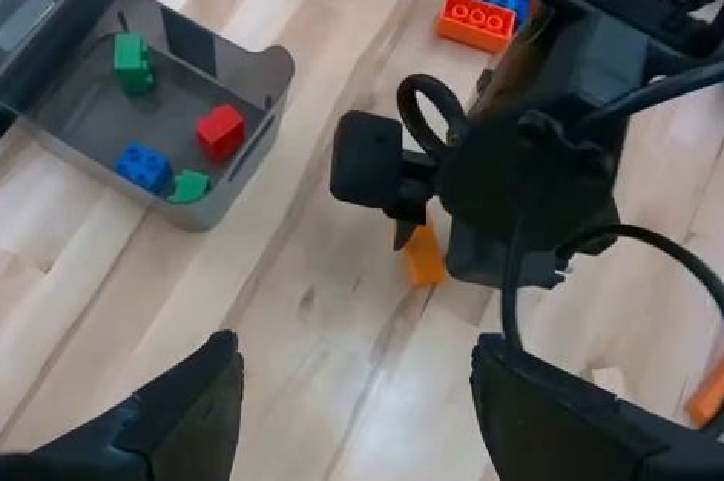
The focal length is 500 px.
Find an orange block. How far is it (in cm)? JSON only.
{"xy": [703, 402], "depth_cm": 38.5}
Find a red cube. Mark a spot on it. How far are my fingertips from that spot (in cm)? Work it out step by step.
Where the fingertips would meet: at (360, 355), depth: about 11.0 cm
Red cube: at (223, 124), depth: about 37.5 cm
Forward = object depth - fingertip depth = 37.5 - 11.0 = 26.5 cm
Right of the fingertips: about -7.9 cm
Down from the fingertips: about -12.8 cm
Total distance = sqrt(forward^2 + right^2 + down^2) = sqrt(26.5^2 + (-7.9)^2 + (-12.8)^2) = 30.5 cm
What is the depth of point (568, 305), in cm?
39.8
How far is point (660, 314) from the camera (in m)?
0.402
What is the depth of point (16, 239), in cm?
37.4
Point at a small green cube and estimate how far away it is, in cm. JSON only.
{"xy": [131, 55], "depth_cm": 38.2}
